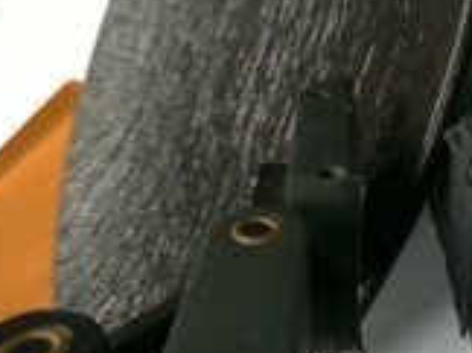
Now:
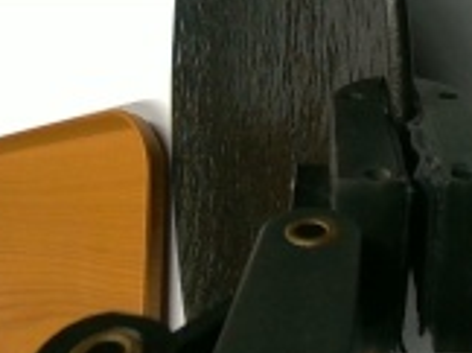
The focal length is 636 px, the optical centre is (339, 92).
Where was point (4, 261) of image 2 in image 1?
out of view
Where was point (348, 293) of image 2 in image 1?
on the gripper
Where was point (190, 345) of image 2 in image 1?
on the gripper
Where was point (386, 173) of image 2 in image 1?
on the gripper
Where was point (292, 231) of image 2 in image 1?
on the gripper
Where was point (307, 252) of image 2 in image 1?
on the gripper
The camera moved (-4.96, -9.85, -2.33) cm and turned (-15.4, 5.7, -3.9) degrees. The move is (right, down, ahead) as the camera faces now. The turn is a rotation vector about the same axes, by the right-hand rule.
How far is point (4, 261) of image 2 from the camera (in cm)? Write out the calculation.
Same point in image 1: out of view, so can't triangulate
Estimated depth ≈ 37.8 cm
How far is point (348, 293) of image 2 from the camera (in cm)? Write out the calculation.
Same point in image 1: it moves with the camera, so can't triangulate
Estimated depth ≈ 6.2 cm
